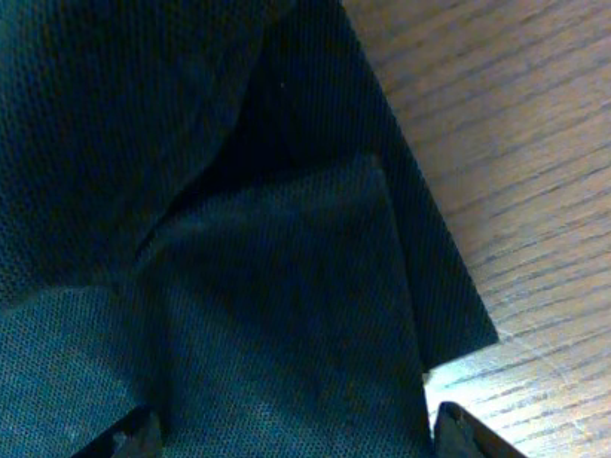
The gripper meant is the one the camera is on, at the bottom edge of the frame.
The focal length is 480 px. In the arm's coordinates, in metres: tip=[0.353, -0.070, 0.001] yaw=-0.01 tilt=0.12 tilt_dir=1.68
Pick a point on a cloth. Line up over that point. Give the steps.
Cloth: at (136, 225)
Where the gripper would land: (293, 434)
Offset right in the image ≈ -0.029 m
Offset up in the image ≈ 0.042 m
Image right, in the arm's axes = (cos(yaw), sin(yaw)) = (cos(-0.01), sin(-0.01)) = (1.000, -0.010)
Image up, in the arm's axes = (-sin(yaw), cos(yaw)) = (0.010, 1.000)
Move = offset right × image right + offset up × image up = -0.029 × (1.000, -0.010) + 0.042 × (0.010, 1.000) = (-0.029, 0.042) m
Goal = tip + move = (0.353, -0.070) + (-0.029, 0.042) = (0.324, -0.028) m
Length of the move = √((-0.029)² + 0.042²) = 0.051 m
Lined up to begin with (within 0.02 m)? 0.051 ≥ 0.02, so no
